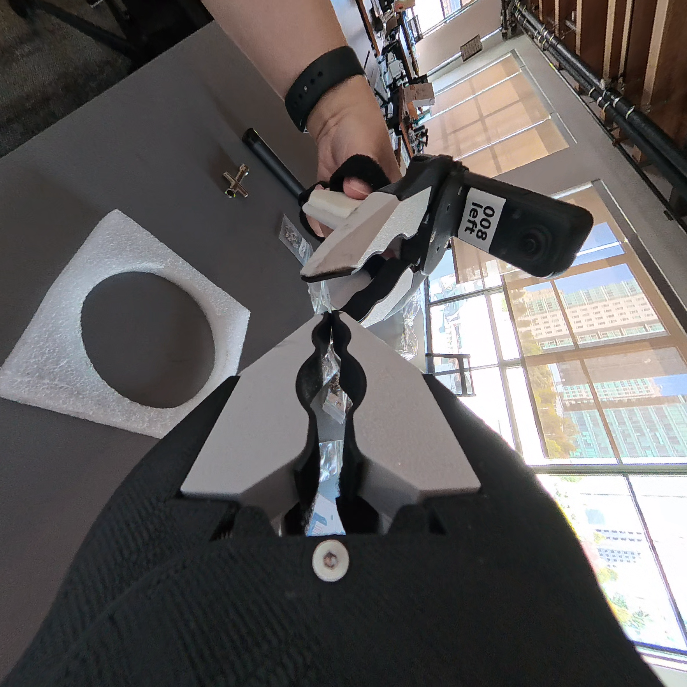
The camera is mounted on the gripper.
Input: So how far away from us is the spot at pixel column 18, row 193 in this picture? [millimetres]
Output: Approximately 155 millimetres.
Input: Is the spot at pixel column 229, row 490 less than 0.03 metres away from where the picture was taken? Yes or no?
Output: No.
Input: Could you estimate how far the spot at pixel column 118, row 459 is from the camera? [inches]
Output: Approximately 6.8 inches.
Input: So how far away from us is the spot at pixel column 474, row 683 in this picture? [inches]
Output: Approximately 1.5 inches.
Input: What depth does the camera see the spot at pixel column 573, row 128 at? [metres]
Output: Approximately 5.024 metres.
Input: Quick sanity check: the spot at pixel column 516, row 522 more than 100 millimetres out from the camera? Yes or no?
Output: No.
